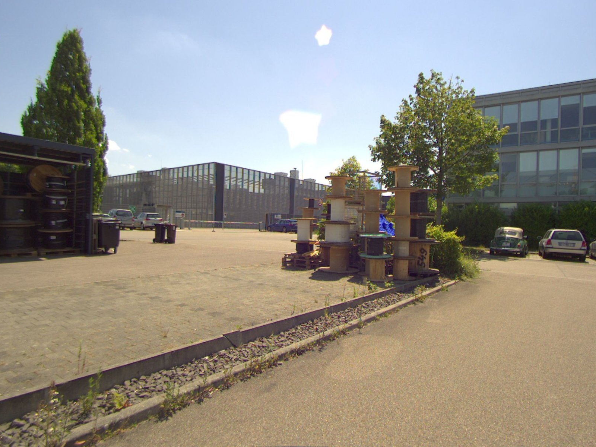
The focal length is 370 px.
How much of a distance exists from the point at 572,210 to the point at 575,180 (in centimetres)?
473

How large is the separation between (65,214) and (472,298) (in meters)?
14.1

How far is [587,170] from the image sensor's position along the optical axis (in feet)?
83.1

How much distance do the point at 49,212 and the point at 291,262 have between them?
8.32m

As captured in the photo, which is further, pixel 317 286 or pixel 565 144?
pixel 565 144

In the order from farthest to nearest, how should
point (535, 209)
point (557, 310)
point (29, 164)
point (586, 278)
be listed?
point (535, 209) > point (29, 164) > point (586, 278) > point (557, 310)

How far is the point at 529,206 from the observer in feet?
79.3

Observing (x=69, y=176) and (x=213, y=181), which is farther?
(x=213, y=181)

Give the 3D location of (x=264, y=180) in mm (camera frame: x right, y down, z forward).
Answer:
(-5541, -6881, 60758)

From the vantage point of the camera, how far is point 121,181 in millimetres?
67653

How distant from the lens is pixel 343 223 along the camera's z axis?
33.6 feet

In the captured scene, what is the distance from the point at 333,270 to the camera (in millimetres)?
9995

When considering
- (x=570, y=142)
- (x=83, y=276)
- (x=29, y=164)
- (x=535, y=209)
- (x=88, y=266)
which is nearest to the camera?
(x=83, y=276)

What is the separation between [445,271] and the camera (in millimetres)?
10613

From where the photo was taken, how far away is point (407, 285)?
8.47 metres

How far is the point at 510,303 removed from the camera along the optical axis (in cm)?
721

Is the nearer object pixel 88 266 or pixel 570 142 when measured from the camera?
pixel 88 266

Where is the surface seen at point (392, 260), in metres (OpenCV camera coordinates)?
(2.47, 0.93, 9.61)

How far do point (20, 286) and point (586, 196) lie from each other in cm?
3095

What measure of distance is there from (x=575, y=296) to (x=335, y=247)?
5.57m

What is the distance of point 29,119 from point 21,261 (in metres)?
9.06

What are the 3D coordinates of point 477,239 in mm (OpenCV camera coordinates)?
(12167, 1043, 24845)

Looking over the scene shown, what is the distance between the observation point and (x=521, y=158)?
27.3 metres
